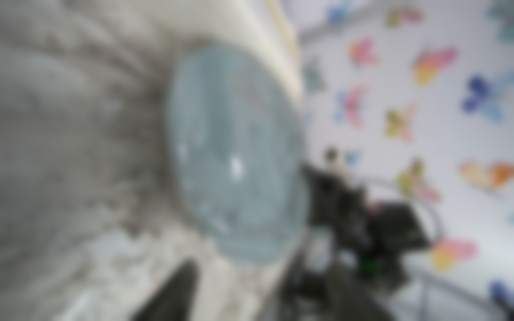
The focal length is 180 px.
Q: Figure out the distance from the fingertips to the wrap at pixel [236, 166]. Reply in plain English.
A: I estimate 86 mm.
